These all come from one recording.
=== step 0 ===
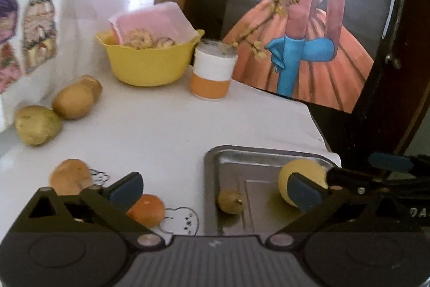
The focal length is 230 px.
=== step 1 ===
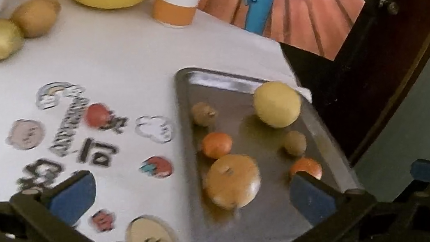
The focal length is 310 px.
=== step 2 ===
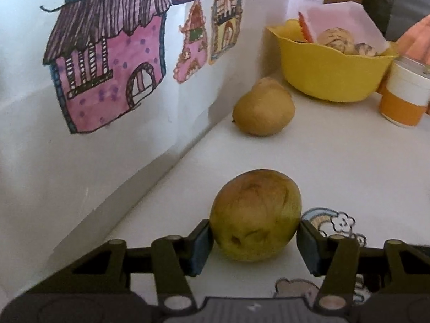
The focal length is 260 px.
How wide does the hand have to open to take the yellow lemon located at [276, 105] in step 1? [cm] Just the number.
5.9
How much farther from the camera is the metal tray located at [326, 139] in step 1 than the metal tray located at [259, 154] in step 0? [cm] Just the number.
6.1
